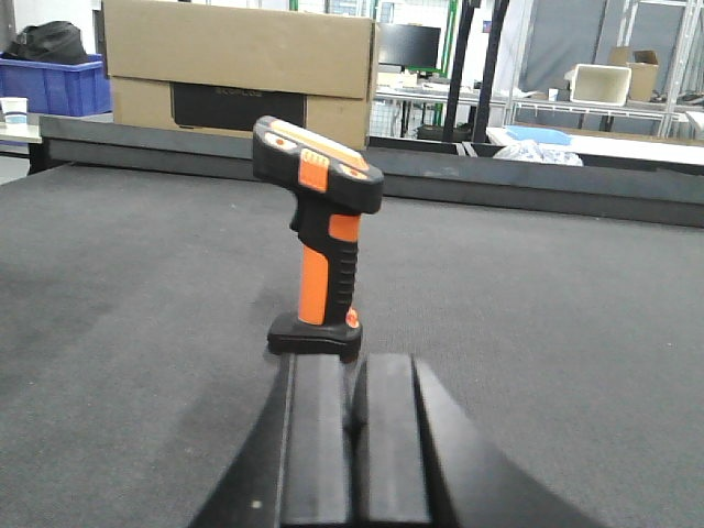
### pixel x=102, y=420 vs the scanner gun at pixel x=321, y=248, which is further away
the scanner gun at pixel x=321, y=248

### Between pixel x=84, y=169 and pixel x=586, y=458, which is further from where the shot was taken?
pixel x=84, y=169

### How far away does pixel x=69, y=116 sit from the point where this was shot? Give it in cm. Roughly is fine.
169 cm

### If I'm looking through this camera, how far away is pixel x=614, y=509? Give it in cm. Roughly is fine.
32 cm

